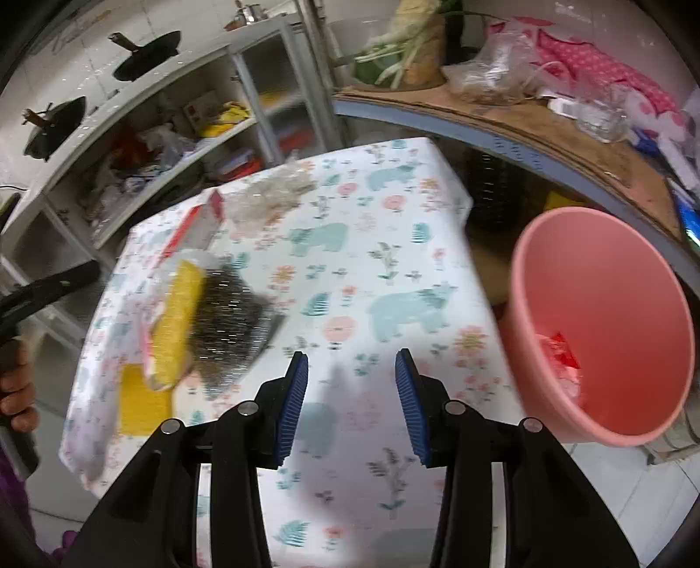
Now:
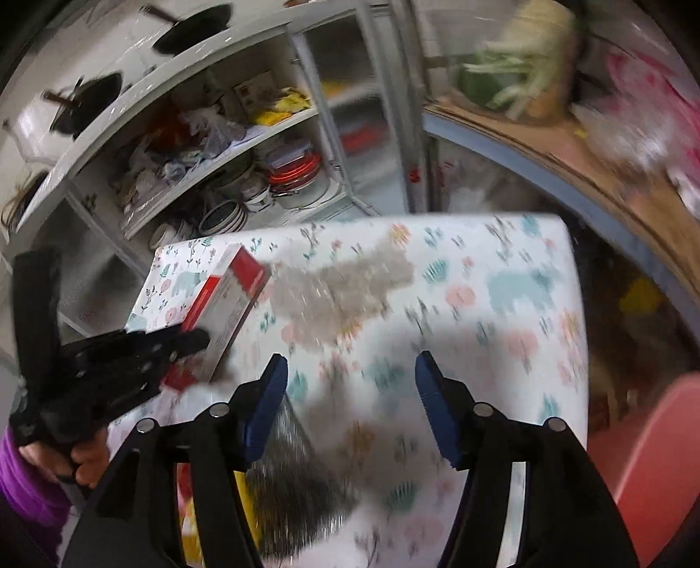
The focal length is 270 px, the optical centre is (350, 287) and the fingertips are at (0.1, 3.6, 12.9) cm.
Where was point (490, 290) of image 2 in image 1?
[368, 181]
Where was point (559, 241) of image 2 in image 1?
[422, 148]
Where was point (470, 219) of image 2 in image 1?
[354, 149]
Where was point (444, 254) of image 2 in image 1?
[337, 170]
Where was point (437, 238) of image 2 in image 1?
[332, 163]
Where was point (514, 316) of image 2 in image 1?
[386, 190]
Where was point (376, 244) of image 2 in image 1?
[291, 174]
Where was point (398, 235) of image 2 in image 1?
[306, 167]
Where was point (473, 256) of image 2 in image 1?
[356, 168]
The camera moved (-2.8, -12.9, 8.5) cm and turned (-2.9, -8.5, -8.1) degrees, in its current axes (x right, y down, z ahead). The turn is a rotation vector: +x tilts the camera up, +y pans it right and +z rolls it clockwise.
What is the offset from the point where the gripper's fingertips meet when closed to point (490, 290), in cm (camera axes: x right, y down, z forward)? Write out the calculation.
Match in image 1: (368, 181)
Lens distortion: too large to triangulate
Estimated depth ≈ 18.5 cm
Right of the camera ≈ 10.6 cm
Down from the camera ≈ 0.2 cm
From the fingertips = (right, down, depth) − fingertips = (10.6, 0.2, 18.5) − (0.1, 3.6, 12.9) = (10.5, -3.4, 5.6) cm
Would the fingertips close on that exact spot? no
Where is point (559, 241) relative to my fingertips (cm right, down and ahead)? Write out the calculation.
Match in image 1: (422, 148)
Lens distortion: too large to triangulate
Estimated depth ≈ 18.0 cm
Right of the camera ≈ 18.1 cm
Down from the camera ≈ -4.0 cm
From the fingertips = (right, down, depth) − fingertips = (18.1, -4.0, 18.0) − (0.1, 3.6, 12.9) = (18.0, -7.6, 5.1) cm
Would the fingertips close on that exact spot? no
